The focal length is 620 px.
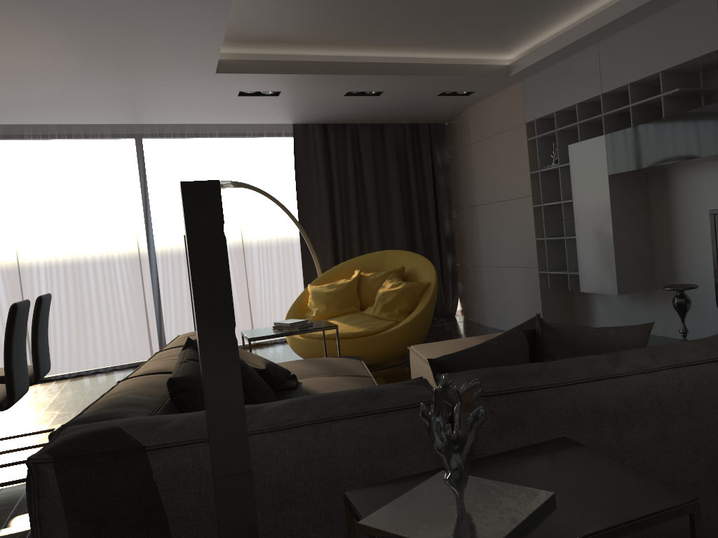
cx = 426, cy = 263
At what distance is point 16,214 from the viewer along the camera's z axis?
240 inches

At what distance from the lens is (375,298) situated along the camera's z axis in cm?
570

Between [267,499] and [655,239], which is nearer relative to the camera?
[267,499]

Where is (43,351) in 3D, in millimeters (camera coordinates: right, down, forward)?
(-2543, 586, 4086)

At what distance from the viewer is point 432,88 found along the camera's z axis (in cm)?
587

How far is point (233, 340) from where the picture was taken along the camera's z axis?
1212 mm

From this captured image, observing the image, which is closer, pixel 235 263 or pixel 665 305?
pixel 665 305

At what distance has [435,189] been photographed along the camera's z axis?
7.90 meters

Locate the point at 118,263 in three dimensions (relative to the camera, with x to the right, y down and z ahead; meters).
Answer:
(-3.25, 0.01, 6.50)

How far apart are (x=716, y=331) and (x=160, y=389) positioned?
388 cm

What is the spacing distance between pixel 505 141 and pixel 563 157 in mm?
939

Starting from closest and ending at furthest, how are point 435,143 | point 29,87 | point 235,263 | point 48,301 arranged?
point 48,301 < point 29,87 < point 235,263 < point 435,143

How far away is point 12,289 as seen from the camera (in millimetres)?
6094

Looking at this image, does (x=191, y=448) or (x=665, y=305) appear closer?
(x=191, y=448)

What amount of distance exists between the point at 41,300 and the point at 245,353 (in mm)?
1932

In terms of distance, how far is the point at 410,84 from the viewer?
18.5ft

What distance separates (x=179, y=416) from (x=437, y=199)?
6395mm

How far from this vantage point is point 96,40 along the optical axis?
3784 mm

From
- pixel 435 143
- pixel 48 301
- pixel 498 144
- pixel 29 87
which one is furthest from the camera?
pixel 435 143

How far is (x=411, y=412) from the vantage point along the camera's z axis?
167 cm

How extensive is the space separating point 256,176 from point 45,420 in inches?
139

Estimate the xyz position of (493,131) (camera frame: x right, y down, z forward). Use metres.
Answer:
(0.70, -1.39, 6.50)

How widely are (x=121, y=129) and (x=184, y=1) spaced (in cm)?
377
